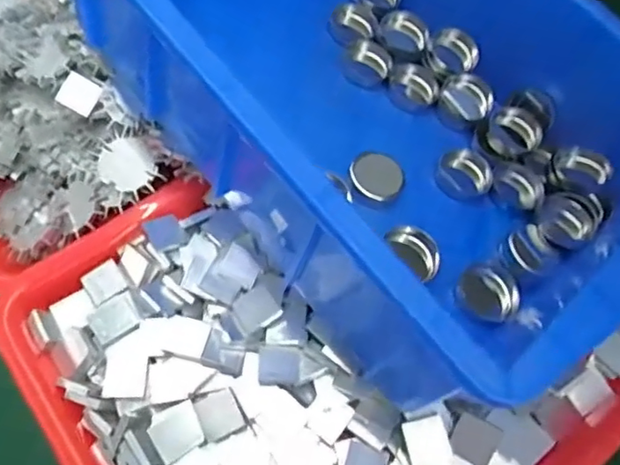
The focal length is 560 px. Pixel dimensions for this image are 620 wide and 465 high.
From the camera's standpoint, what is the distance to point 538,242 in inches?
11.23

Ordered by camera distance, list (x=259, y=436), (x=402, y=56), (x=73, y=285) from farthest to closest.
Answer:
(x=402, y=56), (x=73, y=285), (x=259, y=436)

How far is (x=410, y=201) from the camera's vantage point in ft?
0.965

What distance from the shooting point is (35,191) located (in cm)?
33.6

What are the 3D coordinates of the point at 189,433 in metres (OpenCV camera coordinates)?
(-0.057, 0.096, 0.268)

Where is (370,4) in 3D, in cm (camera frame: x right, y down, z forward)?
(3.8, -14.4, 35.3)

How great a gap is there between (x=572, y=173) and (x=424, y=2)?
0.155 metres

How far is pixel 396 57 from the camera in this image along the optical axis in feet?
1.126

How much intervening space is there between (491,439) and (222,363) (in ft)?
0.442

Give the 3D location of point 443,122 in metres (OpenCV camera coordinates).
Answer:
(0.079, -0.065, 0.331)

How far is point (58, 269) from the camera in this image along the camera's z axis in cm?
30.8

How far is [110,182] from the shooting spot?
334 mm

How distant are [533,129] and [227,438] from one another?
239 mm

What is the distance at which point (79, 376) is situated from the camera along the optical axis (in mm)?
287

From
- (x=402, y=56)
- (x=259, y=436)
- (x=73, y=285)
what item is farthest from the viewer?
(x=402, y=56)

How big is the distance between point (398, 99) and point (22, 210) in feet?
0.756

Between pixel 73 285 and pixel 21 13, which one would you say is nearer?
pixel 73 285

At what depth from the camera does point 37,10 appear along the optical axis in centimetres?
35.9

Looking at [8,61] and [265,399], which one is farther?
[8,61]

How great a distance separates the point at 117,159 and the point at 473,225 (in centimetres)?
21.0

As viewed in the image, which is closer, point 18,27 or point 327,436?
point 327,436

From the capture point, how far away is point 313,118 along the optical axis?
304 mm

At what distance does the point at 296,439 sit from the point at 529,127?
21.9cm
